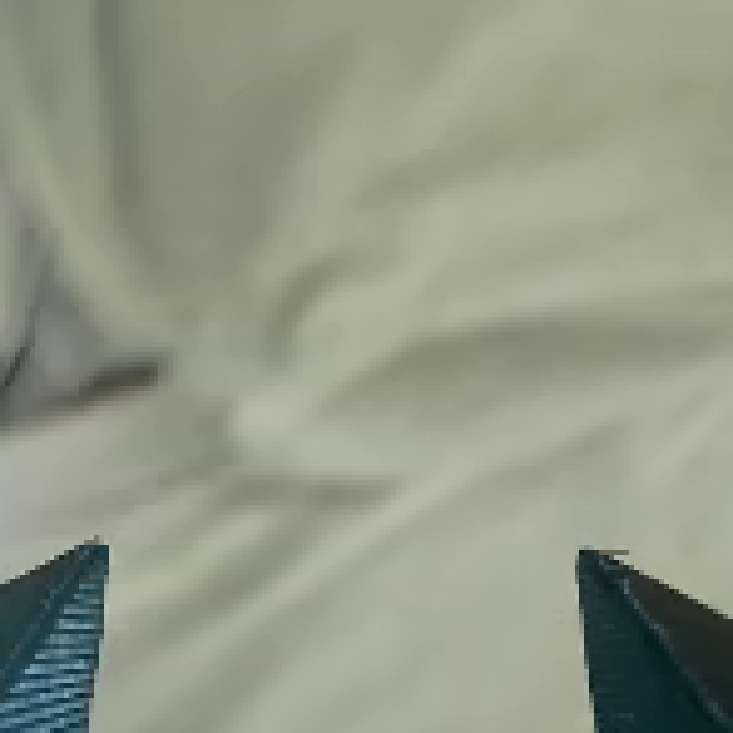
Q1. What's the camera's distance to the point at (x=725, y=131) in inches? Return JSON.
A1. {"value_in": 8.5}

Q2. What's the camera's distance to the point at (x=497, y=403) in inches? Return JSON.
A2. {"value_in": 9.3}

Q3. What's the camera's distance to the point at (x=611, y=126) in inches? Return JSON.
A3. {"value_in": 8.3}

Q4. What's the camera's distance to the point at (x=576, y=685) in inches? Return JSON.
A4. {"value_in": 11.3}

